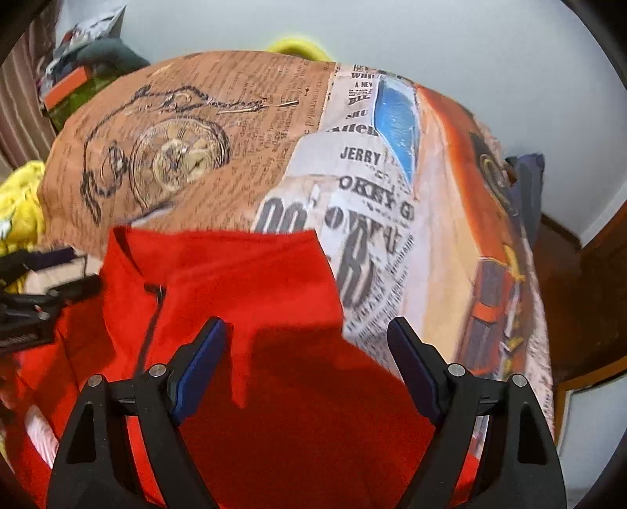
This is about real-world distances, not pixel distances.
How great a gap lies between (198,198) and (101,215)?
0.559ft

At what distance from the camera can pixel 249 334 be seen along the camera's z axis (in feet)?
0.383

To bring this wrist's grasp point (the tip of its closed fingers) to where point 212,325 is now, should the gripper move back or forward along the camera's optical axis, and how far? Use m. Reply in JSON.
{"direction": "back", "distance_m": 0.031}

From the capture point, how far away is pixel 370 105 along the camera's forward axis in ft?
0.707

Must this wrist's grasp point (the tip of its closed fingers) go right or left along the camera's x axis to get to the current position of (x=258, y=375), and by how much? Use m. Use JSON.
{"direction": "left", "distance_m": 0.026}

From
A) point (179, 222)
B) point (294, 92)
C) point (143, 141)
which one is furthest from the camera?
point (294, 92)

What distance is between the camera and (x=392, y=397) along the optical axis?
10.9 cm

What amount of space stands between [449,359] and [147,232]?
0.264 metres

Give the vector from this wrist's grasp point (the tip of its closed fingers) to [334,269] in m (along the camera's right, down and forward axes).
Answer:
(0.016, -0.030, 0.021)

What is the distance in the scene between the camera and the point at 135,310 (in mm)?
139

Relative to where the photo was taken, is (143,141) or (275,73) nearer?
(143,141)

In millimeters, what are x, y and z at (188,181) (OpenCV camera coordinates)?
(-133, -88, 239)

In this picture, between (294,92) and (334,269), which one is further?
(294,92)

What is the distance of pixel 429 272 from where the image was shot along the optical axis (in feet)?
0.565

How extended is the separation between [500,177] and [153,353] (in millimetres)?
439

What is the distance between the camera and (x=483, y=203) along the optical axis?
0.213 metres

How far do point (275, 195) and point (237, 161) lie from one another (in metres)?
0.083

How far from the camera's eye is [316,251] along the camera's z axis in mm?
134

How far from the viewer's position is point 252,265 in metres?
0.128

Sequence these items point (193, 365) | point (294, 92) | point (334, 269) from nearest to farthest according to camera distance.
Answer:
1. point (193, 365)
2. point (334, 269)
3. point (294, 92)

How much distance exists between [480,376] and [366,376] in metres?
0.125

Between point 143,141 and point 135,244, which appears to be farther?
point 143,141

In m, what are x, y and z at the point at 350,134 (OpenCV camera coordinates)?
(0.038, -0.107, 0.186)

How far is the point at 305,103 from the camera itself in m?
0.245

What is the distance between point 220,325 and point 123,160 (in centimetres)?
26.7

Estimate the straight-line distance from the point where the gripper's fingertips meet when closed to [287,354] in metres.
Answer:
0.021

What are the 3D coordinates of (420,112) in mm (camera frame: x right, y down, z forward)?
(131, -169, 216)
